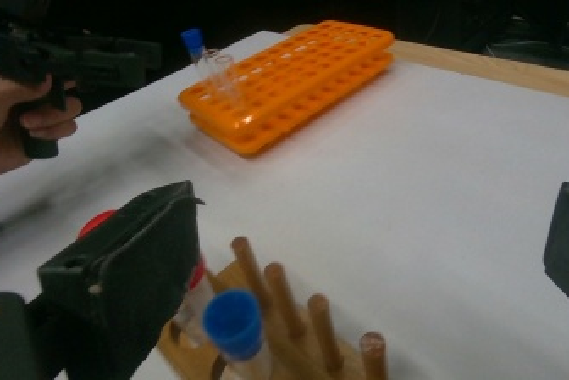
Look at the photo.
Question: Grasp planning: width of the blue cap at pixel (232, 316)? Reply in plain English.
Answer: Roughly 1.7 centimeters.

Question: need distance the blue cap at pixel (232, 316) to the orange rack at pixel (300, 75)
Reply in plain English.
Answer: 32.5 centimeters or so.

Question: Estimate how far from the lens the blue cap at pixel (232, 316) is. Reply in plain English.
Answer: Looks like 10.9 centimeters.

